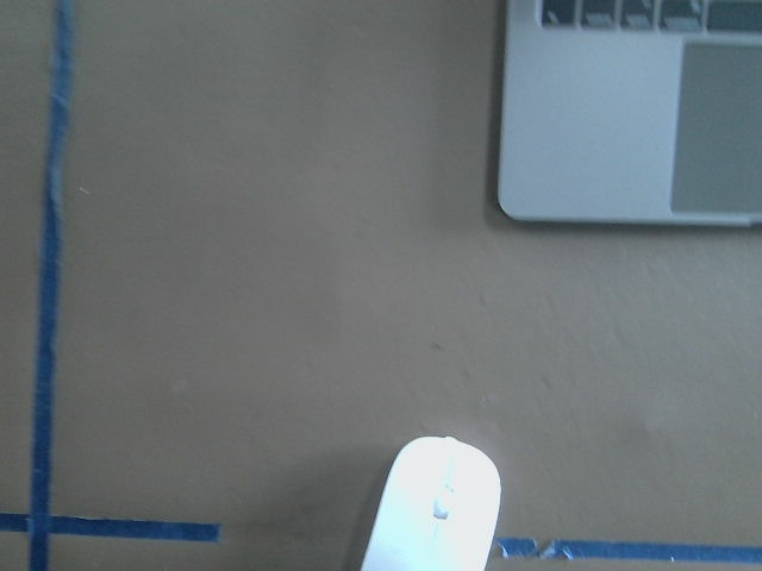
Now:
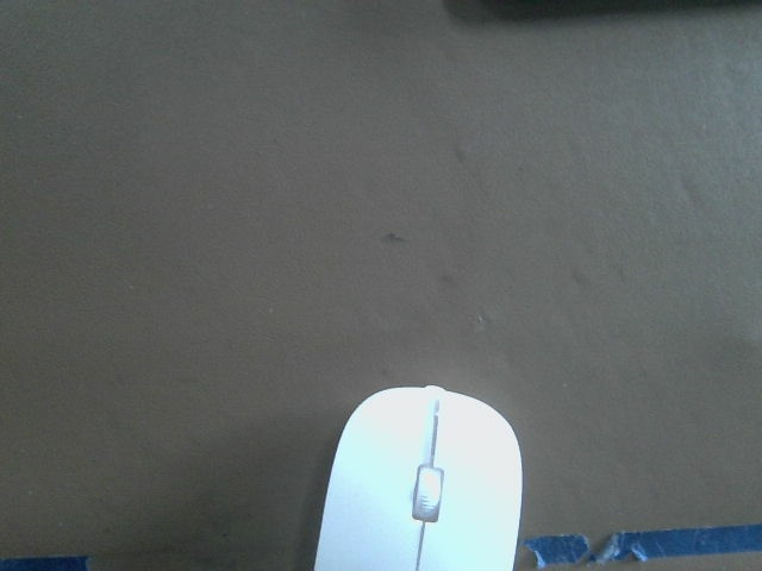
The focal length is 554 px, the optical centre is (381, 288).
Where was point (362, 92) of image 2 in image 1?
[428, 259]
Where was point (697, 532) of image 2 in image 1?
[603, 544]
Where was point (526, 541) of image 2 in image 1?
[498, 540]
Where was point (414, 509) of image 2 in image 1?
[434, 511]
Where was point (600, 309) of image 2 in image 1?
[557, 401]
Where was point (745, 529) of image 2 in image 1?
[634, 546]
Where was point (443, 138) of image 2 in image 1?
[474, 291]
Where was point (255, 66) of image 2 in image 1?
[367, 237]
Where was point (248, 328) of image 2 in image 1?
[342, 392]
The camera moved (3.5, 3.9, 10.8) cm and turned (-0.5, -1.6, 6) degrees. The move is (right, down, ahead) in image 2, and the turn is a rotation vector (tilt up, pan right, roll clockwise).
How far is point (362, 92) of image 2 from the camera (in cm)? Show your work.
Same point in image 1: (428, 259)
Lens distortion: small
Corrected for the turn = (428, 259) rotated by (0.5, 1.6, -6) degrees = (440, 248)
Parallax in y = 248 - 92 = 156 px
Pixels from centre = 248 - 288 = -40 px
Depth = (focal length · move down - pixels from centre · move ahead) / parallax = (554 · 3.9 - (-40) · 10.8) / 156 = (2160.6 - (-432)) / 156 = 2592.6 / 156 = 16.6 cm
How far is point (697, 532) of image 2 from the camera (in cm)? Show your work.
Same point in image 1: (603, 544)
Lens distortion: small
Corrected for the turn = (603, 544) rotated by (0.5, 1.6, -6) degrees = (646, 516)
Parallax in x = 646 - 697 = -51 px
Pixels from centre = 646 - 381 = 265 px
Depth = (focal length · move right - pixels from centre · move ahead) / parallax = (554 · 3.5 - 265 · 10.8) / (-51) = (1939 - 2862) / (-51) = -923 / (-51) = 18.1 cm
